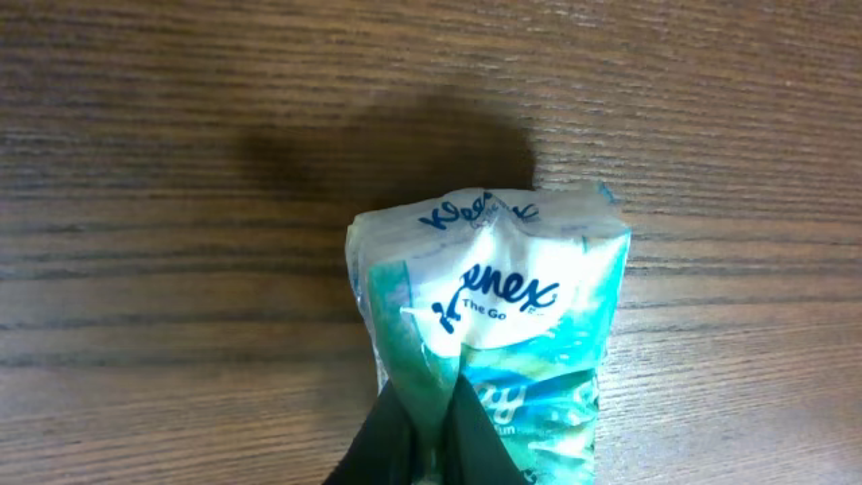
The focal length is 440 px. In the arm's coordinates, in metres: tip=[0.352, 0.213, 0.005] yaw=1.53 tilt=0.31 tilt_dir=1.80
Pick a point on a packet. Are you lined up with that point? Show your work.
Packet: pixel (486, 268)
Spot straight below the gripper: (426, 401)
Offset right in the image ≈ 0.009 m
Offset up in the image ≈ 0.035 m
Image right, in the arm's axes = (cos(yaw), sin(yaw)) = (cos(1.53), sin(1.53)) = (0.041, 0.999)
Image up, in the arm's axes = (-sin(yaw), cos(yaw)) = (-0.999, 0.041)
Move = offset right × image right + offset up × image up = 0.009 × (0.041, 0.999) + 0.035 × (-0.999, 0.041) = (-0.035, 0.010) m
Target = tip + move = (0.352, 0.213) + (-0.035, 0.010) = (0.317, 0.223) m
Length of the move = √((-0.035)² + 0.010²) = 0.036 m
Lined up (within 0.02 m)? 0.036 ≥ 0.02, so no
